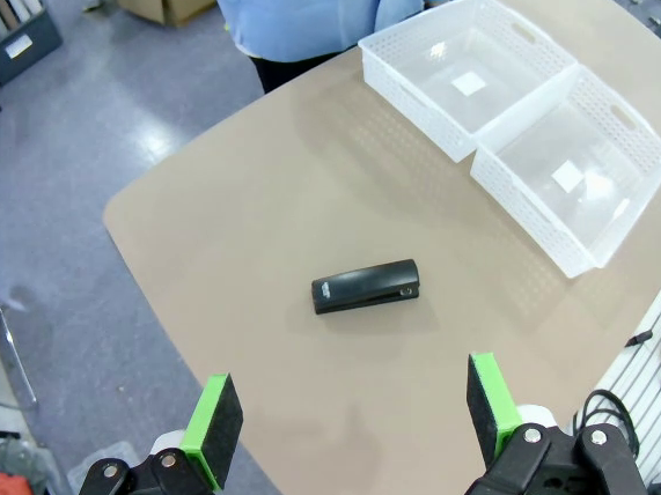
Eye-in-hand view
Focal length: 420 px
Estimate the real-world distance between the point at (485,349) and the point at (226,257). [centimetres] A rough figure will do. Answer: 32 centimetres
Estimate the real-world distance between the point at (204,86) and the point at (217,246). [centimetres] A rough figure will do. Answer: 161 centimetres
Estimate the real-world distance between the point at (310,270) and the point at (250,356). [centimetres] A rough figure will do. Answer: 12 centimetres
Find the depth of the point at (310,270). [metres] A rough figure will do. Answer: 0.49 metres
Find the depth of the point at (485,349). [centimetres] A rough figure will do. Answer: 45 centimetres
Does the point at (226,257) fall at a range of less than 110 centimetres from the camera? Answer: Yes
